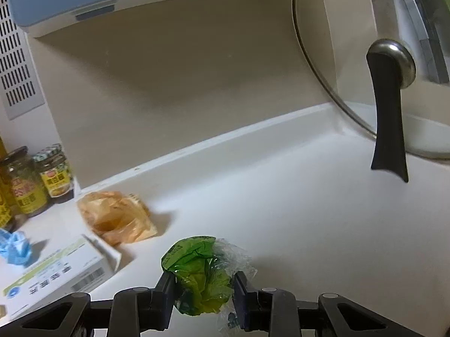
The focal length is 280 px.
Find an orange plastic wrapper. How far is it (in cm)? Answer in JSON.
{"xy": [117, 217], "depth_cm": 29.8}
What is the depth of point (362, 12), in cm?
31.3
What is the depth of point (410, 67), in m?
0.217
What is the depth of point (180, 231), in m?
0.317
